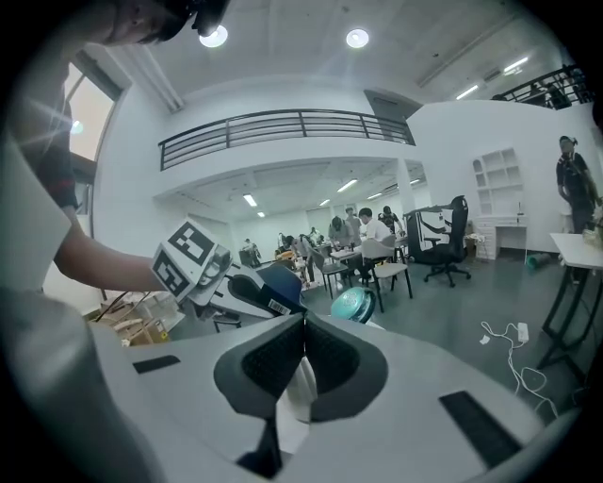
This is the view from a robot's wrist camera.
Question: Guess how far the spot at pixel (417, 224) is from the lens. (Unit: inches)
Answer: approx. 100.2 in

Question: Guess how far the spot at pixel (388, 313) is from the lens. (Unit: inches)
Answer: approx. 58.4 in

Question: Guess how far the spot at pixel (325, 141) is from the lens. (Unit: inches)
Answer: approx. 103.3 in

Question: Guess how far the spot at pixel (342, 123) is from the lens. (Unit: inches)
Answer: approx. 114.3 in

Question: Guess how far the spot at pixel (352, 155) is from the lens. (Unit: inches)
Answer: approx. 108.6 in

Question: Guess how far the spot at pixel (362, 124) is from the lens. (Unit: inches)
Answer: approx. 118.3 in

